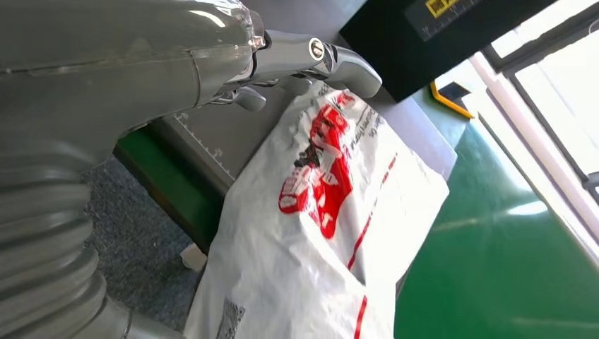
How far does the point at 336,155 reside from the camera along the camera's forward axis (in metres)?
0.270

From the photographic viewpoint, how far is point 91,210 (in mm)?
815

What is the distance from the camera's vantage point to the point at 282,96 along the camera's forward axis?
355mm

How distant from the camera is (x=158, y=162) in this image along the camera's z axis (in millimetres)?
278

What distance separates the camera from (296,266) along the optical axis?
20.2cm

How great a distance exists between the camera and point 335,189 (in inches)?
10.20
